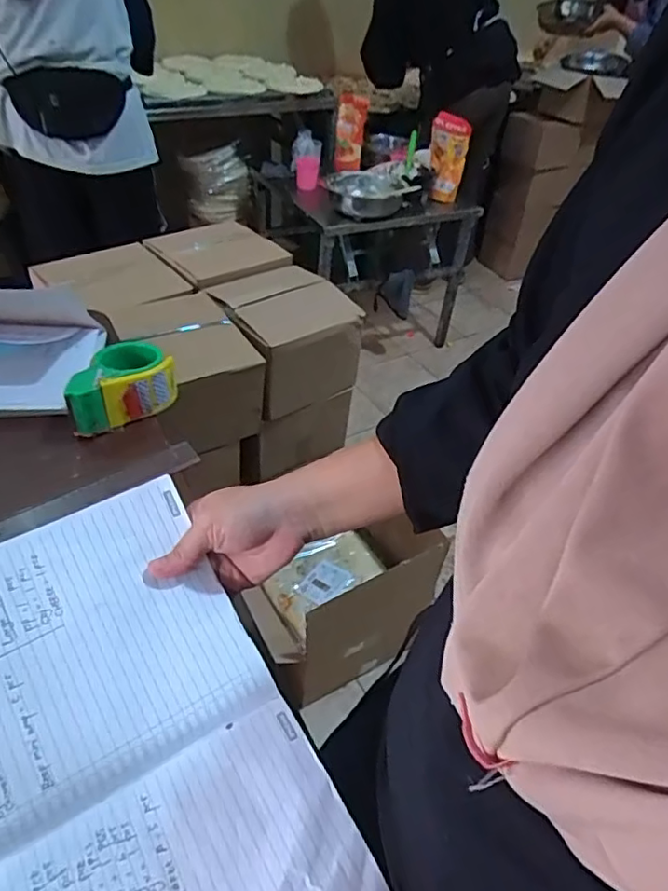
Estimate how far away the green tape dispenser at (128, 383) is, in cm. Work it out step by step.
Endpoints: (65, 402), (174, 365)
Real size ≈ 14.1 cm
Size in the image = sqrt((174 - 65)^2 + (402 - 365)^2) = 115 px
Focal length ≈ 580 px
Depth = focal length * real size / size in the image = 580 * 14.1 / 115 = 71.1 cm
